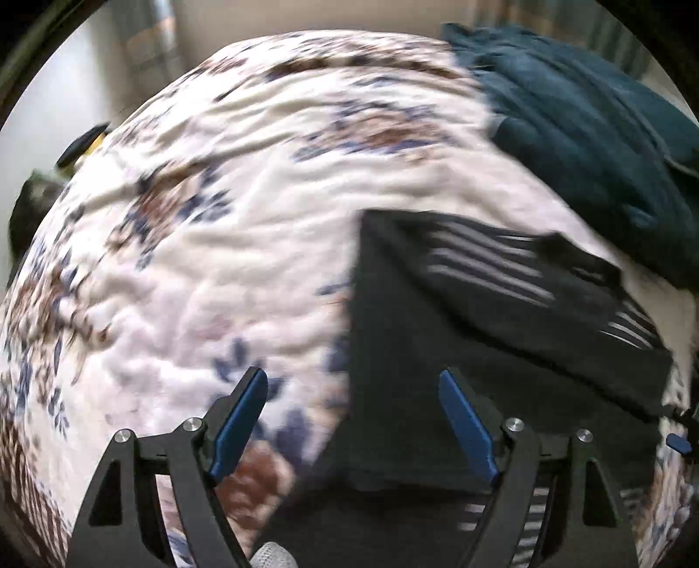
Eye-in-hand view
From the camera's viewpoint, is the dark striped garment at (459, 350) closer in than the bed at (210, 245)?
Yes.
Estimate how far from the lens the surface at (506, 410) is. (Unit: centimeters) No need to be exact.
Somewhere near 20 centimeters.
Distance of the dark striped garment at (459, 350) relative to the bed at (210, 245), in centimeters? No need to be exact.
approx 28 centimeters
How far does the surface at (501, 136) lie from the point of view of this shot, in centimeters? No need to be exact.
It's about 33 centimeters away.
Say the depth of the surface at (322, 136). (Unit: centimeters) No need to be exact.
Estimated at 35 centimeters.
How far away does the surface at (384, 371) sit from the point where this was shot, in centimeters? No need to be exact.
I'd estimate 22 centimeters.
